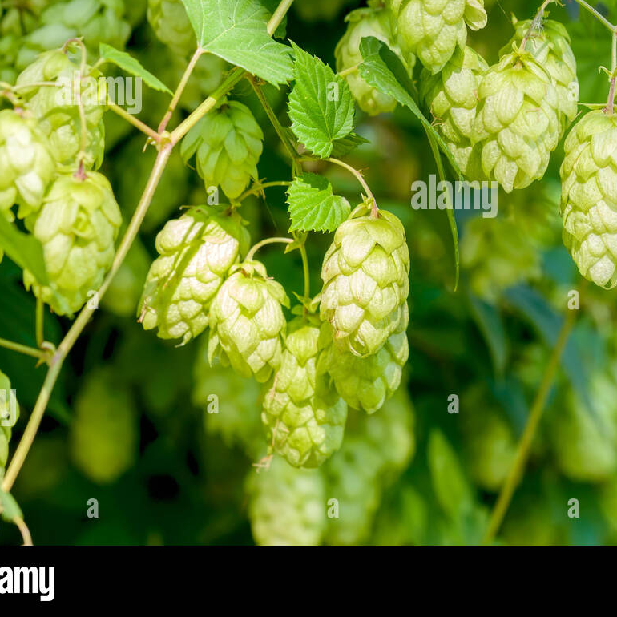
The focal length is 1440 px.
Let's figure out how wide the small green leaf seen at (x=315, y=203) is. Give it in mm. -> 14
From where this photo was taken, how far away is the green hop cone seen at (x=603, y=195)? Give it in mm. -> 330
